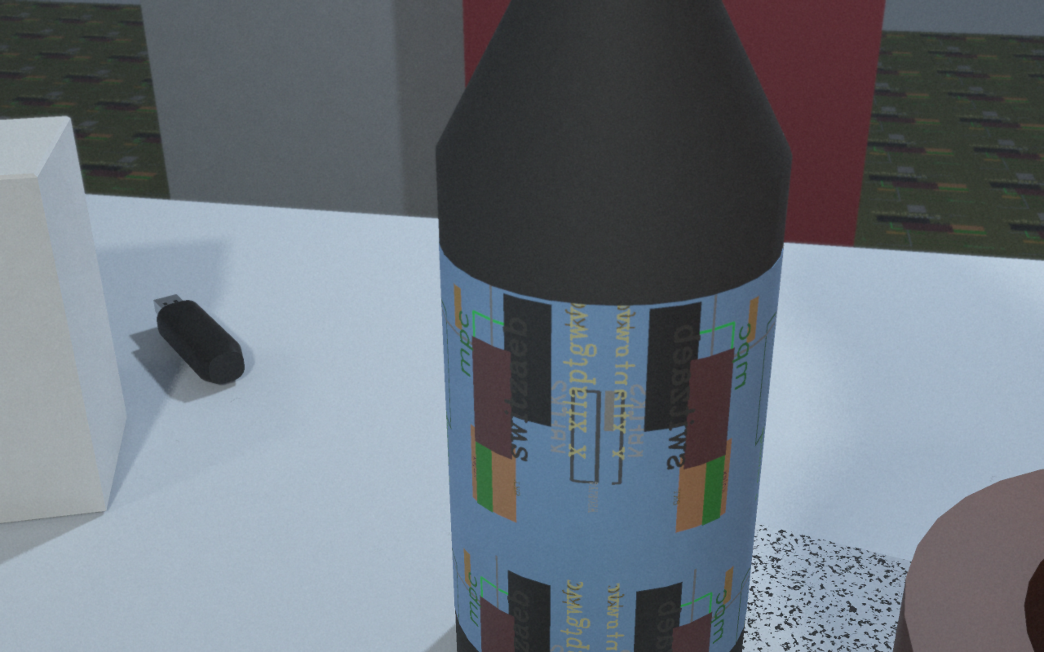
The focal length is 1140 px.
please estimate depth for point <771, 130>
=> Approximately 182 mm.
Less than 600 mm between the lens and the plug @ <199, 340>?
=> Yes.
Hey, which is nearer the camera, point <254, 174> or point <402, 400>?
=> Point <402, 400>.
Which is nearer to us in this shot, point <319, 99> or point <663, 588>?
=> Point <663, 588>.
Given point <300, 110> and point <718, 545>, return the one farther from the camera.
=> Point <300, 110>.
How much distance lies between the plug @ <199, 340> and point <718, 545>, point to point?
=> Approximately 201 mm.
